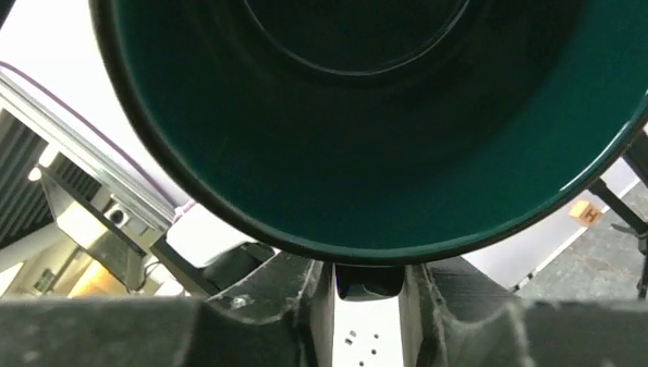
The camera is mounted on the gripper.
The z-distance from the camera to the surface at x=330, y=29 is 12 cm.
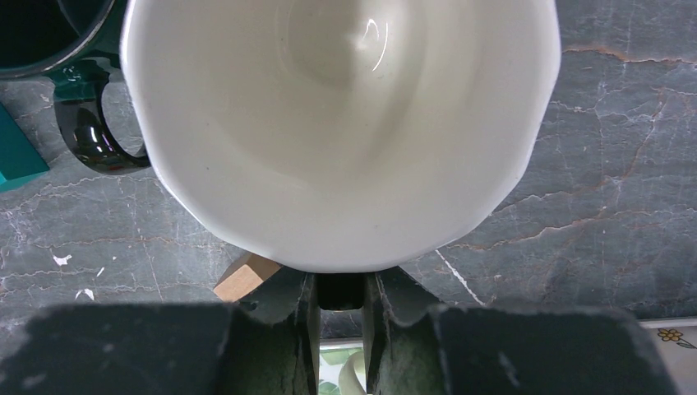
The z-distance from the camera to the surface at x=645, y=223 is 20 cm.
